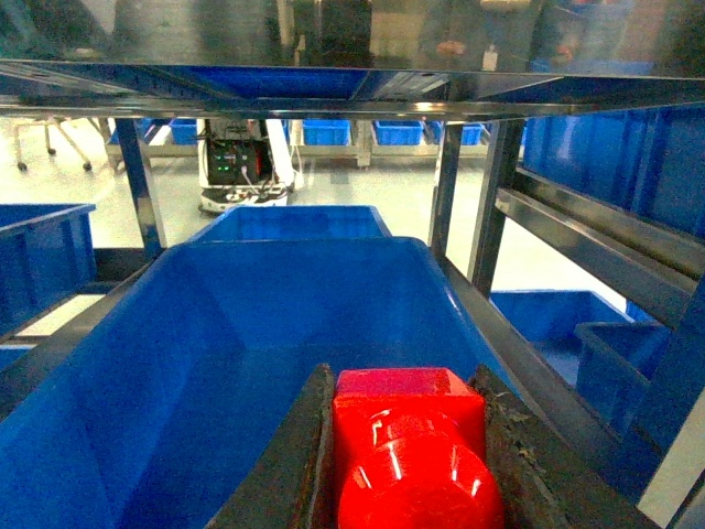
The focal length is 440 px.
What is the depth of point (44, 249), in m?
0.85
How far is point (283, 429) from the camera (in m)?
0.08
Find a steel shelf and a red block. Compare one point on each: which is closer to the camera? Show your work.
Steel shelf: pixel (485, 198), depth: about 98.6 cm
Red block: pixel (410, 441), depth: about 7.4 cm
Compare the depths: 7.4 < 98.6
Closer: red block
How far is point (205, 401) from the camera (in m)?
0.54
